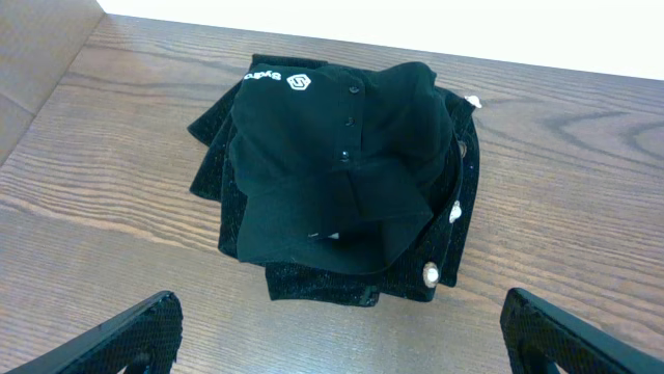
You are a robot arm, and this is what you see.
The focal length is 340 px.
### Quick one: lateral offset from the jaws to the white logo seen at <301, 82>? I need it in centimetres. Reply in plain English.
Measured left/right from the fingertips, the white logo seen at <301, 82> sits 3.5cm to the left.

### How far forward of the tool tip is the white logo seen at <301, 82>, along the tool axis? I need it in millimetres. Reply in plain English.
In the gripper's forward direction, the gap from the tips to the white logo seen at <301, 82> measures 295mm.

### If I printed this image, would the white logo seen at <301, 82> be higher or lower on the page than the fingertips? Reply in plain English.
The white logo seen at <301, 82> is higher in the image.

